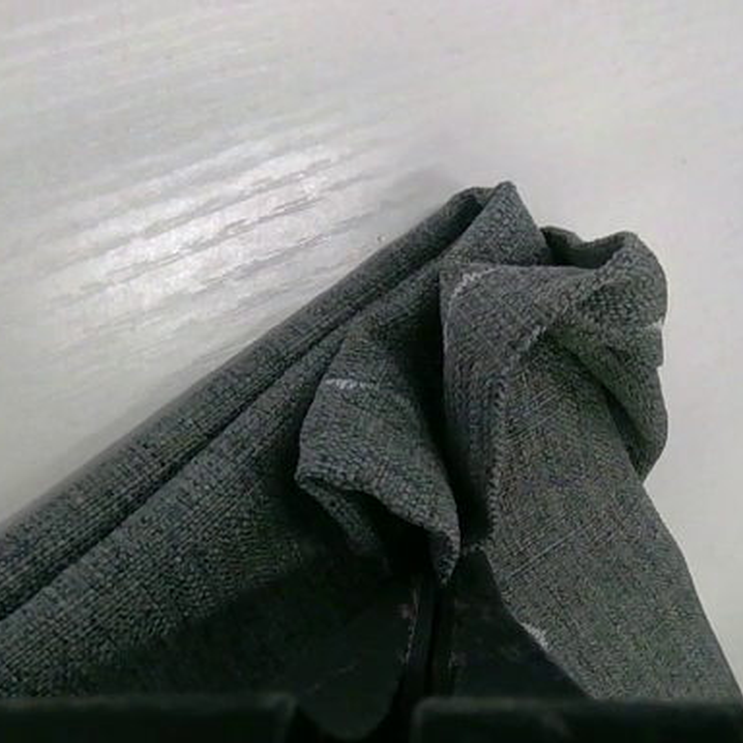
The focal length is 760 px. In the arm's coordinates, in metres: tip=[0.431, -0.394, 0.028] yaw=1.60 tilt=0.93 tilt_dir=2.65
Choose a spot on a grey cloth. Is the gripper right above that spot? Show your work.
Grey cloth: at (459, 401)
Where the gripper would land: (415, 547)
Error right in the image ≈ -0.004 m
Error up in the image ≈ 0.030 m
Image right, in the arm's axes = (cos(yaw), sin(yaw)) = (cos(1.60), sin(1.60)) = (-0.029, 1.000)
Image up, in the arm's axes = (-sin(yaw), cos(yaw)) = (-1.000, -0.029)
Move = error right × image right + error up × image up = -0.004 × (-0.029, 1.000) + 0.030 × (-1.000, -0.029) = (-0.030, -0.005) m
Target = tip + move = (0.431, -0.394) + (-0.030, -0.005) = (0.401, -0.399) m
Distance to move = √((-0.030)² + (-0.005)²) = 0.030 m
Lined up (within 0.02 m)? 0.030 ≥ 0.02, so no
